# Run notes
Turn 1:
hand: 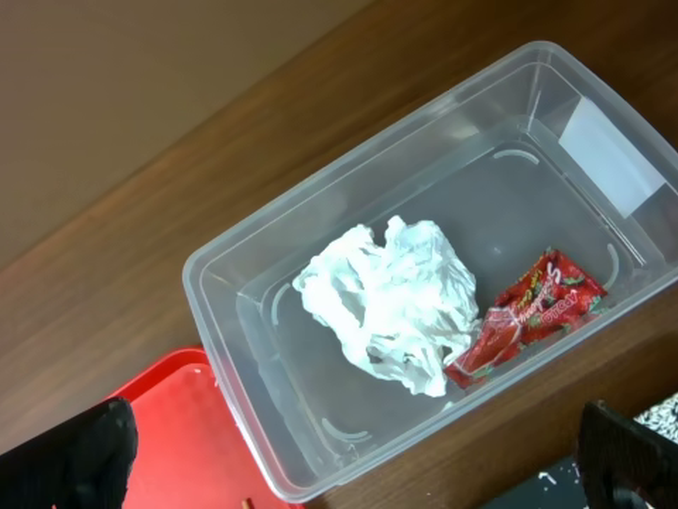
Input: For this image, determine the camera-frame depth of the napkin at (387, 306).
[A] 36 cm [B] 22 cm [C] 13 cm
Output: [A]
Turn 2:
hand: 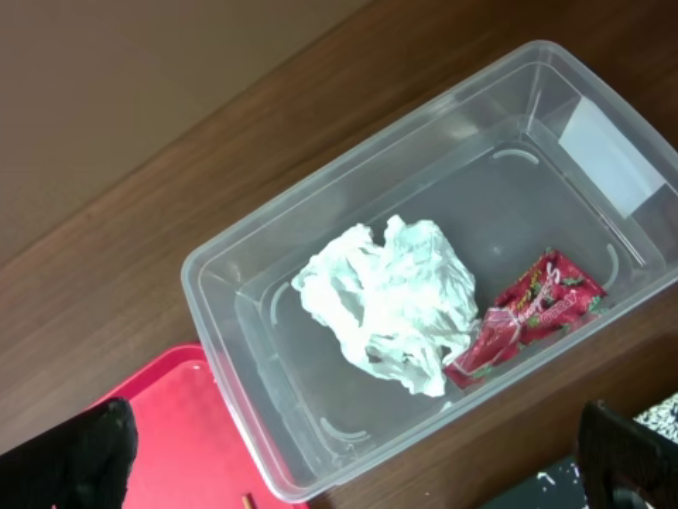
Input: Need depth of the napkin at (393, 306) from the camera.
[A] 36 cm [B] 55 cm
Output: [A]
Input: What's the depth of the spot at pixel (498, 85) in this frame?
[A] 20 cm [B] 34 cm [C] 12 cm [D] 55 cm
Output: [B]
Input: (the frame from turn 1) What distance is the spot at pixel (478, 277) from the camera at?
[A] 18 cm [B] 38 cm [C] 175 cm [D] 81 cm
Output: [B]
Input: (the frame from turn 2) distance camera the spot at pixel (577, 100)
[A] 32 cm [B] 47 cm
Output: [A]
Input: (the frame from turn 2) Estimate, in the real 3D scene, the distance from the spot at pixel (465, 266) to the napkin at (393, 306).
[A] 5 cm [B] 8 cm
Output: [B]
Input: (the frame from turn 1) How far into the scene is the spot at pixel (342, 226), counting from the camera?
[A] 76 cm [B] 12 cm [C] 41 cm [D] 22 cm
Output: [C]
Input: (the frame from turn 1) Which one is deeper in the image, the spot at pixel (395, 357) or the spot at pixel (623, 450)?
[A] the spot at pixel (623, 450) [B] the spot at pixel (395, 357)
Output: [B]
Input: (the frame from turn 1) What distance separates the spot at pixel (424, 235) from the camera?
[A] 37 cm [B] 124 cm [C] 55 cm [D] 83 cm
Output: [A]
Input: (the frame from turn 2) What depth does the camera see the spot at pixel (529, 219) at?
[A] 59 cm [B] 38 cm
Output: [B]
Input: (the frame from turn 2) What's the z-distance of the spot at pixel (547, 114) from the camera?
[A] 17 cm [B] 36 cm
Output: [B]
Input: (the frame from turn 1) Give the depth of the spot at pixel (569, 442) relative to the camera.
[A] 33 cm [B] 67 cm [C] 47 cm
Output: [A]
